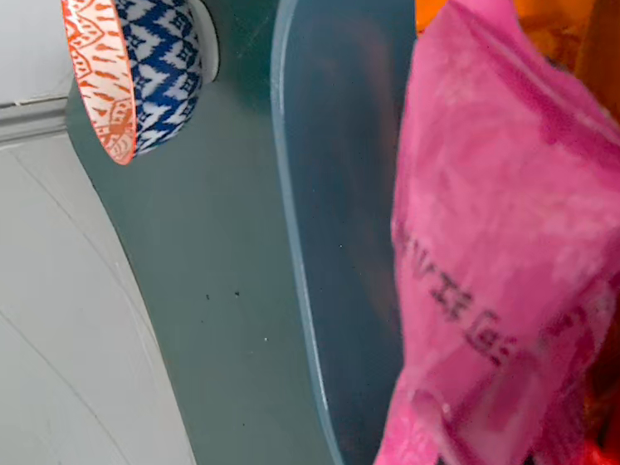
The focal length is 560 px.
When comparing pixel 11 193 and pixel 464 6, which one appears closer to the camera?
pixel 464 6

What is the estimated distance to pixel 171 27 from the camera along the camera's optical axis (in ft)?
1.020

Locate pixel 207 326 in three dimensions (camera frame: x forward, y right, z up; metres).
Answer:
(0.498, -0.075, -0.067)

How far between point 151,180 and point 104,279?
21.1 centimetres

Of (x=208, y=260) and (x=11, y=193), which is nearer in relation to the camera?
(x=208, y=260)

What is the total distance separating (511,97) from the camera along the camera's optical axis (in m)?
0.076

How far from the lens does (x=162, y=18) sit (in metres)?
0.307

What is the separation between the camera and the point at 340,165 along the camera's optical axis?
166mm

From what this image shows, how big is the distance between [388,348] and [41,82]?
2.026 ft

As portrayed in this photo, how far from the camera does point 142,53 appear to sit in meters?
0.304

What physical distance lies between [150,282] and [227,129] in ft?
0.949

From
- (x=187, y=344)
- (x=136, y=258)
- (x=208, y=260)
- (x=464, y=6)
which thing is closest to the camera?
(x=464, y=6)

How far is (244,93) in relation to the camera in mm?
334

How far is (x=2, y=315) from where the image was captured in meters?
0.664

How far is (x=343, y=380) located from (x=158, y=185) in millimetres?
375

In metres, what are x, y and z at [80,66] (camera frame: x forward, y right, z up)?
(0.388, -0.138, 0.101)

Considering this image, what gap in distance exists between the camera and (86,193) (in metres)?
0.713

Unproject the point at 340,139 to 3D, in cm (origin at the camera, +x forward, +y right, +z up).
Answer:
(16.3, 1.0, 2.6)

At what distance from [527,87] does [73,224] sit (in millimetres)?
682

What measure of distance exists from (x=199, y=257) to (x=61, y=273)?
10.88 inches

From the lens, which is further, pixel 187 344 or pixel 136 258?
pixel 136 258

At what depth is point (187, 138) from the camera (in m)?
0.429

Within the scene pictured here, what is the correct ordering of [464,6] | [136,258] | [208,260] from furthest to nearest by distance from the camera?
[136,258], [208,260], [464,6]
